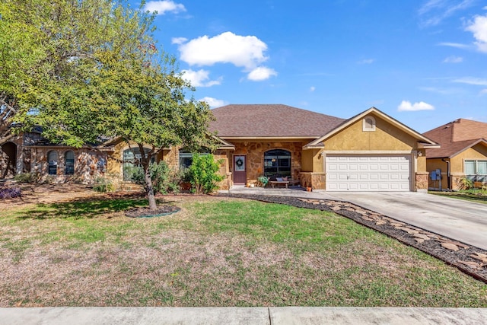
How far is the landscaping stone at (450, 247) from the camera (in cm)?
571.1
